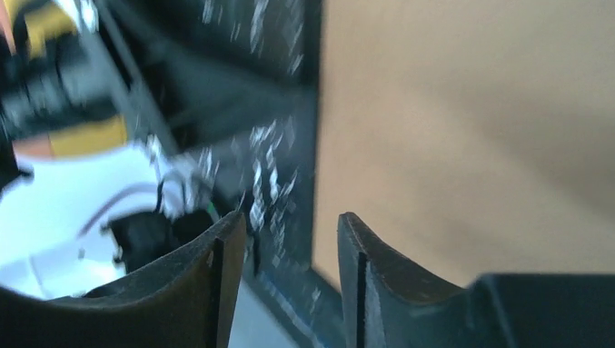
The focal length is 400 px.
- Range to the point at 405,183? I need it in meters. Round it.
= 0.23
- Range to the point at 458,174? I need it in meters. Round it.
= 0.20
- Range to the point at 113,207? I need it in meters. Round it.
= 0.52
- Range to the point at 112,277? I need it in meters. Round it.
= 0.46
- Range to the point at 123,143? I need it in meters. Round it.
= 0.47
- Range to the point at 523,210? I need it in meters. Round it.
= 0.18
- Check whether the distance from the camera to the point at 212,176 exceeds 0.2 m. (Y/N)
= Y
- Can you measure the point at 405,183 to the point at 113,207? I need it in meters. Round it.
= 0.43
